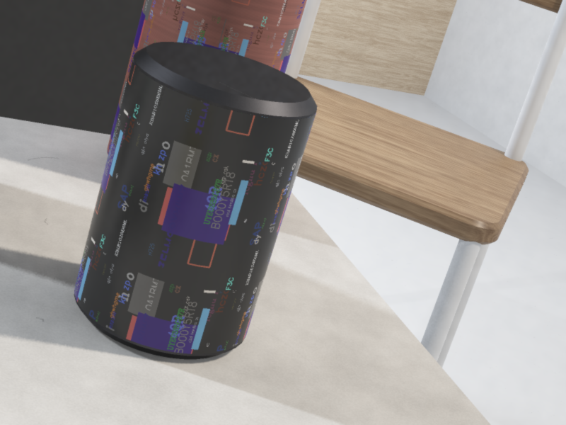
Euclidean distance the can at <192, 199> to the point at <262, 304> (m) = 0.114
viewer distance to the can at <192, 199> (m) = 0.423
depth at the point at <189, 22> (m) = 0.581
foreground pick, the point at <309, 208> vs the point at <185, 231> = point at <185, 231>
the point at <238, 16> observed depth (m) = 0.578
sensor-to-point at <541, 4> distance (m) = 1.702
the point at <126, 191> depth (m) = 0.433
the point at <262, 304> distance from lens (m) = 0.524
